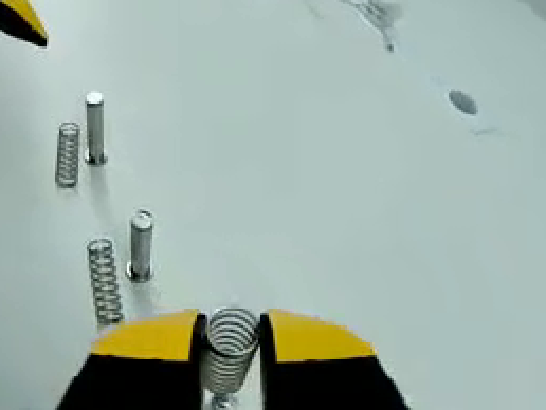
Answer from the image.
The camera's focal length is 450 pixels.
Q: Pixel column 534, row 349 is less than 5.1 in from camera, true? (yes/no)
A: No.
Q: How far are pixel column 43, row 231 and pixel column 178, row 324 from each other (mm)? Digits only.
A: 200
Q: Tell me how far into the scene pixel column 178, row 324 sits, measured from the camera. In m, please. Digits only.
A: 0.103
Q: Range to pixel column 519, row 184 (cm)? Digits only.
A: 41.4
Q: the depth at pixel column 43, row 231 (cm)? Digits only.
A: 26.0
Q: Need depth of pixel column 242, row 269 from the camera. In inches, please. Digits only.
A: 11.2
